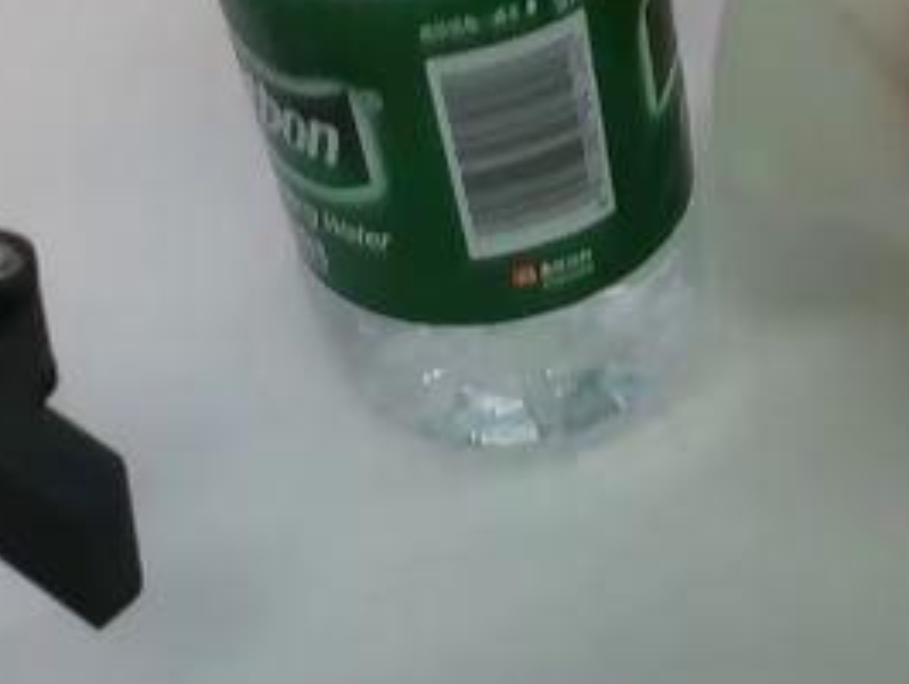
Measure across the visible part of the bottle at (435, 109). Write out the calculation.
Real size ~ 5.6 cm
Edge pixels: (263, 129), (681, 82)
Apparent size = sqrt((681 - 263)**2 + (129 - 82)**2) = 421 px
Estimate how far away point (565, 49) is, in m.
0.258
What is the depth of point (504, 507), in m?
0.303
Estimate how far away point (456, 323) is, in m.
0.286
